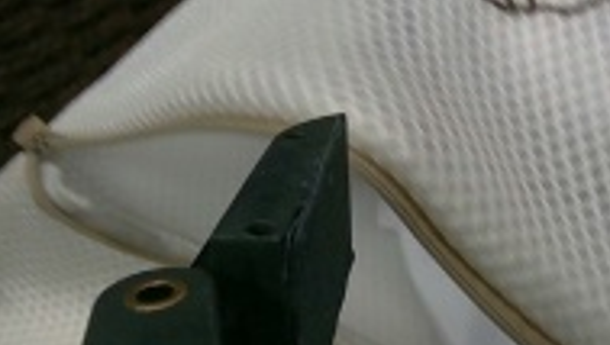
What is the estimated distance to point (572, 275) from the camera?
0.131 meters

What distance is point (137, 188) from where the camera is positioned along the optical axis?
0.675ft

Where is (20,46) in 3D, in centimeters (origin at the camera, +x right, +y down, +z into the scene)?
(-10.5, -4.9, 28.9)

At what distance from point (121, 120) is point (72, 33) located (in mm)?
115

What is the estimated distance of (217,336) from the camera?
0.216ft

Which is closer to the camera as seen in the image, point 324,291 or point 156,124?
point 324,291

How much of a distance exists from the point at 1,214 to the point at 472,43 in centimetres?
15.2

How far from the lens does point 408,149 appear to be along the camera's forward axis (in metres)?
0.156

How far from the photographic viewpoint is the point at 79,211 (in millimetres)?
222

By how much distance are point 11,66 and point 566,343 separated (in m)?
0.236

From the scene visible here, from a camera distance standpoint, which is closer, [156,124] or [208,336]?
[208,336]

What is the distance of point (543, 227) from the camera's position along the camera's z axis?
0.140m

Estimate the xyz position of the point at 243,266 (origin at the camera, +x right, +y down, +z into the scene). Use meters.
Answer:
(-0.006, 0.009, 0.074)

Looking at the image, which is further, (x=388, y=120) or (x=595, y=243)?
(x=388, y=120)

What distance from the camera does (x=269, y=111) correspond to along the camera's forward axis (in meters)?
0.170

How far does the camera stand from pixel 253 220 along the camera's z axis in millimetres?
78

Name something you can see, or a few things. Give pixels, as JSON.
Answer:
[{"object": "tan zipper", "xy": [524, 333]}]

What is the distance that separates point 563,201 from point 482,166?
0.065 ft
